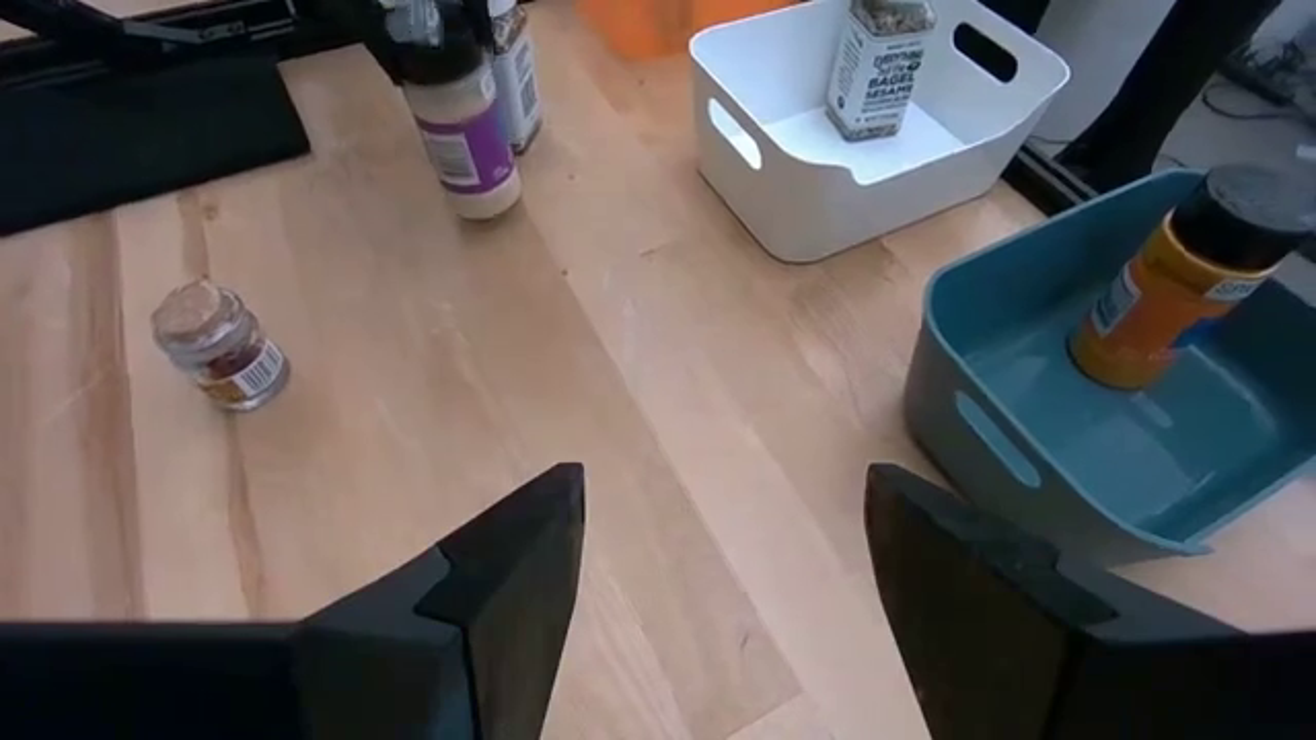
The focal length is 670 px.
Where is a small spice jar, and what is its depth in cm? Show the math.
Position in the image: (212, 340)
Edge pixels: (192, 375), (251, 315)
Size in pixels = √((251 - 192)² + (375 - 315)²) = 84 px
Actual size ≈ 3.7 cm
Depth = focal length × actual size / size in pixels = 670 × 3.7 / 84 = 29.5 cm
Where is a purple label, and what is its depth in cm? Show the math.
Position in the image: (467, 146)
Edge pixels: (433, 161), (504, 136)
Size in pixels = √((504 - 433)² + (161 - 136)²) = 75 px
Actual size ≈ 4.2 cm
Depth = focal length × actual size / size in pixels = 670 × 4.2 / 75 = 37.5 cm
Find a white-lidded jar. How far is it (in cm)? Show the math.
Position in the image: (449, 89)
Edge pixels: (415, 121), (497, 94)
Size in pixels = √((497 - 415)² + (121 - 94)²) = 86 px
Actual size ≈ 4.5 cm
Depth = focal length × actual size / size in pixels = 670 × 4.5 / 86 = 35.1 cm
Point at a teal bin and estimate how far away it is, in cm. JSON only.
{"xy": [1121, 471], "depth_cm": 32.6}
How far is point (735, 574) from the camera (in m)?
0.298
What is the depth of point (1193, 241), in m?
0.286
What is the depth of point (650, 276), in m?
0.395
